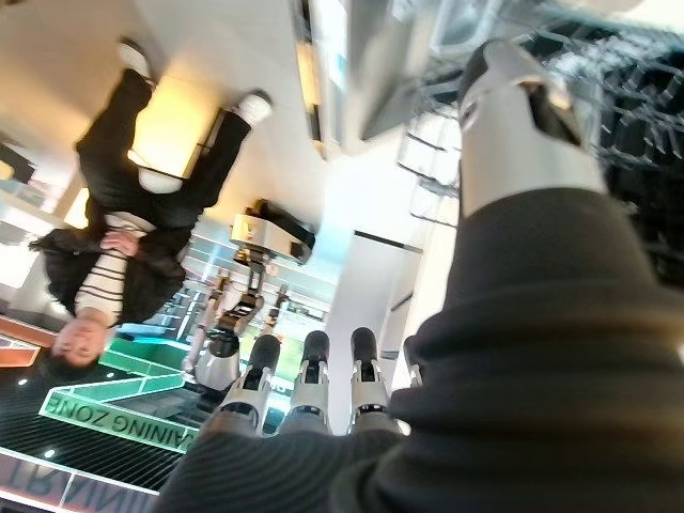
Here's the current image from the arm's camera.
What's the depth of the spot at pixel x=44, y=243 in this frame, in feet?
Approx. 4.0ft.

